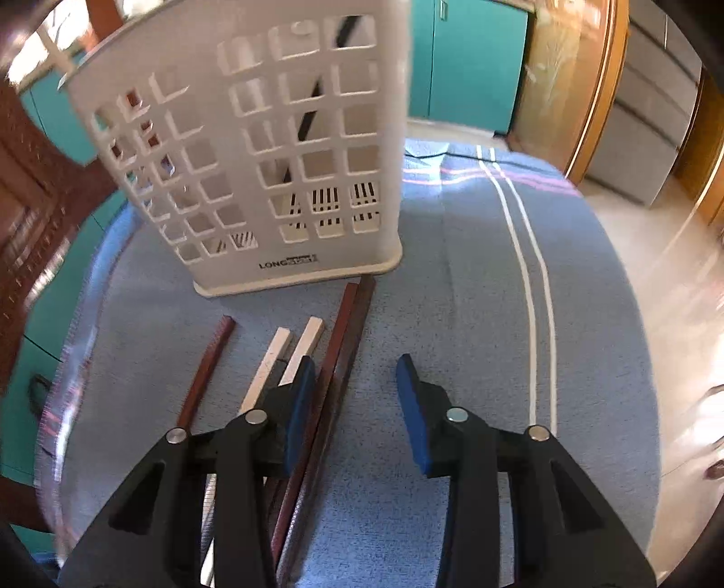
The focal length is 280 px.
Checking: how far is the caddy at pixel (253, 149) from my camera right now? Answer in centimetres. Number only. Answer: 9.1
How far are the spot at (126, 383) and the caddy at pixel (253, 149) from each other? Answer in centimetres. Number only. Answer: 15.9
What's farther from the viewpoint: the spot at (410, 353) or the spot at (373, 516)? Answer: spot at (410, 353)
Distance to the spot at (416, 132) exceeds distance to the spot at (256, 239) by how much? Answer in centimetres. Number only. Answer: 100.8
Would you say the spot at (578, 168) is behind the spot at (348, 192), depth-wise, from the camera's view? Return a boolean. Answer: true
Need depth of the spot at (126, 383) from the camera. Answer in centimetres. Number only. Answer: 12.4
